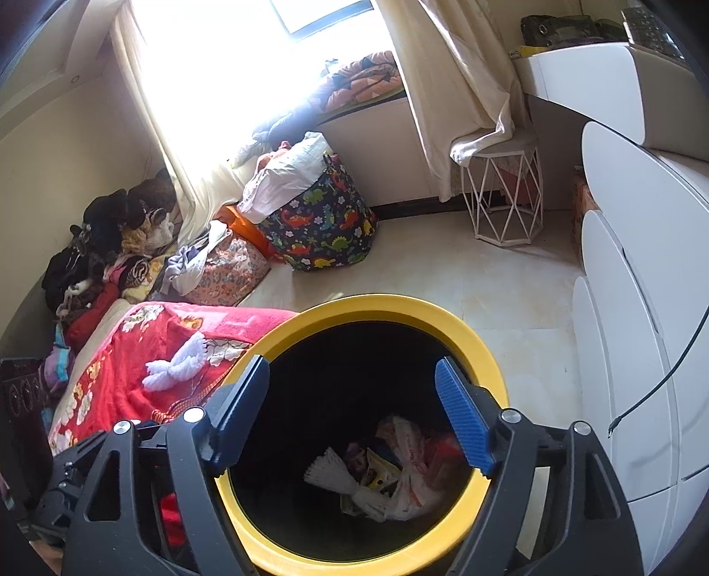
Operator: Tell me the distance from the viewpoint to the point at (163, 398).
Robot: 304 millimetres.
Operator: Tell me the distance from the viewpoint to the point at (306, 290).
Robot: 1317 millimetres.
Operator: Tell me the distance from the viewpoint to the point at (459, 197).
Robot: 1208 millimetres.
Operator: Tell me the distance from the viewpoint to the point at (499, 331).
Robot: 742 millimetres.
